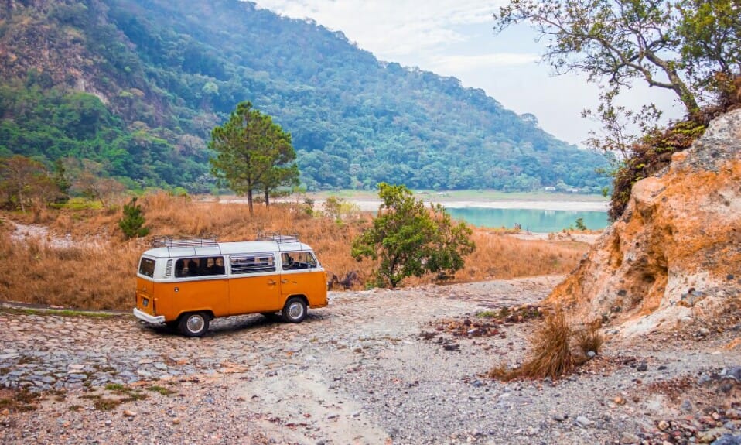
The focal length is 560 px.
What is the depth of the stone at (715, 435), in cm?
498.4
